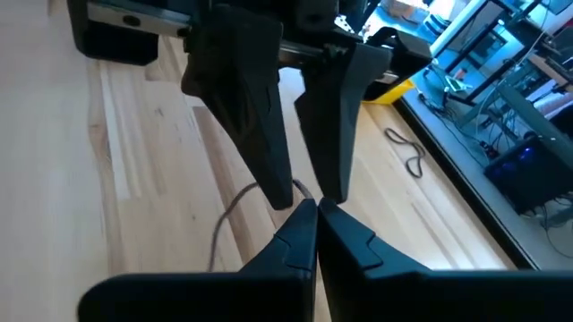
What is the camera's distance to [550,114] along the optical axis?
2.562 metres

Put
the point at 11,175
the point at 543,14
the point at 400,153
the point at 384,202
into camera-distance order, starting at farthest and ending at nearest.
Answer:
the point at 543,14, the point at 400,153, the point at 384,202, the point at 11,175

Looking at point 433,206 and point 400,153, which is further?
point 400,153

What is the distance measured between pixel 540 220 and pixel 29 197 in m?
3.293

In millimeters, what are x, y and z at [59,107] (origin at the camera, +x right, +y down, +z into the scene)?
(-216, -50, 267)

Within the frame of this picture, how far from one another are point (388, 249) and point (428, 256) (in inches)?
13.68

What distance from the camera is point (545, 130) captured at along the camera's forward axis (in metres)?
2.478

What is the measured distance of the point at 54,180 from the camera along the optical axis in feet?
0.748

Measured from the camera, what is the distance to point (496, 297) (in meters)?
0.035

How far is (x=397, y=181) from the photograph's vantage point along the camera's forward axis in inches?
17.03

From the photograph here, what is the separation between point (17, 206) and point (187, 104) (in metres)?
0.184

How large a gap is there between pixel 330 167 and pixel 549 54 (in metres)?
3.424

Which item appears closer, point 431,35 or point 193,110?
point 193,110

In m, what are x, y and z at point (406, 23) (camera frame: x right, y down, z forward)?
(1.730, -2.074, 4.348)

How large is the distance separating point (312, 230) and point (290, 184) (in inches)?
1.75

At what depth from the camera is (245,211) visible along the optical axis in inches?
11.35

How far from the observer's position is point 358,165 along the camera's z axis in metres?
0.416

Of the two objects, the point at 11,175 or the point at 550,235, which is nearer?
the point at 11,175

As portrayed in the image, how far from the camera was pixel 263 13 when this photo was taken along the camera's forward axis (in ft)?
0.444

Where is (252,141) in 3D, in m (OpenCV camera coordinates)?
(-0.017, -0.008, 0.124)

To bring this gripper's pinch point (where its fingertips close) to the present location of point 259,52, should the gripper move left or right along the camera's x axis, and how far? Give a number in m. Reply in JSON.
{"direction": "left", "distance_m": 0.024}

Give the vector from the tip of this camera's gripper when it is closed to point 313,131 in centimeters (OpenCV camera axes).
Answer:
(0.1, -3.4, 4.8)

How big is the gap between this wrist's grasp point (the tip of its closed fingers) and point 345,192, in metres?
0.029

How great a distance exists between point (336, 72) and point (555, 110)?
132.08 inches

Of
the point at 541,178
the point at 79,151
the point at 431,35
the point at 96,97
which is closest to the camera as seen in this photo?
the point at 79,151

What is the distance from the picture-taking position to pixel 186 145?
1.001 feet

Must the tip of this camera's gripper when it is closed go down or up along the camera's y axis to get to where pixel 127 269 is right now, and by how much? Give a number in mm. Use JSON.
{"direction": "down", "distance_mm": 62}
